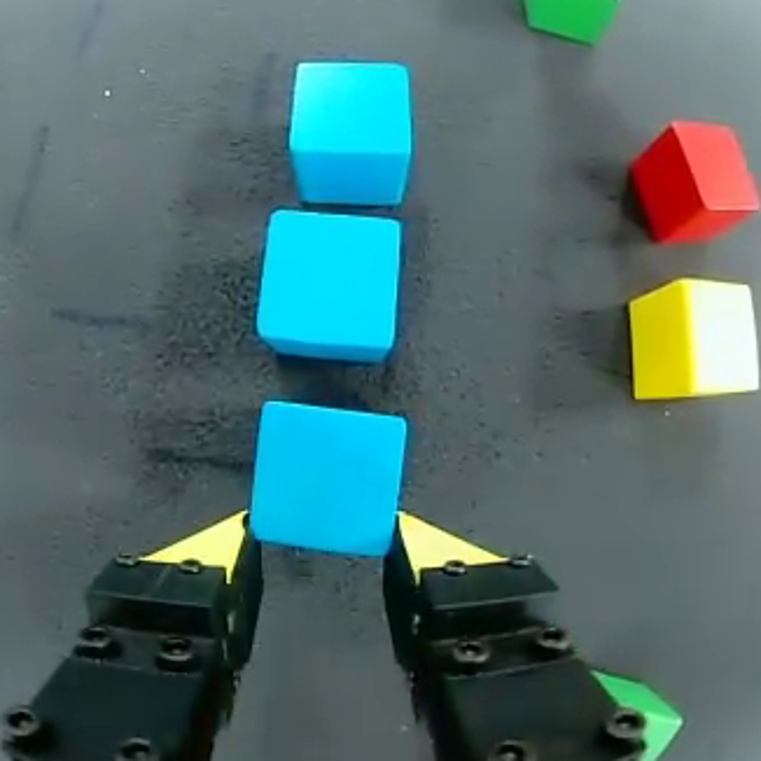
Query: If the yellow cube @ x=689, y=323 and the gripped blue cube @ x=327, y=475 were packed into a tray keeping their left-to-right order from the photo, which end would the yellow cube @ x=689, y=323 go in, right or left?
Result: Right
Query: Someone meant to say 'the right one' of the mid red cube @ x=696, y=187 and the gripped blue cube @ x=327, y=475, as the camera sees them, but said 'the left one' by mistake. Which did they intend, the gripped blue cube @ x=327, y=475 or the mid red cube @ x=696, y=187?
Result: The mid red cube
